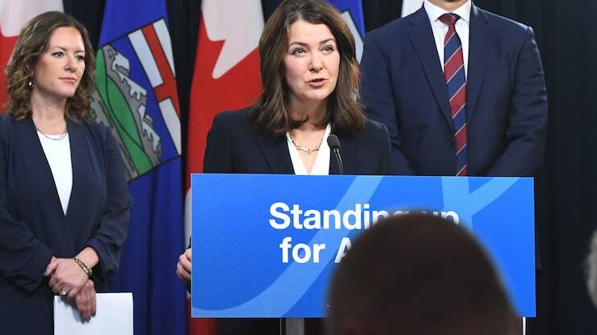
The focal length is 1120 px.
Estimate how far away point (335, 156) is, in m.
2.809
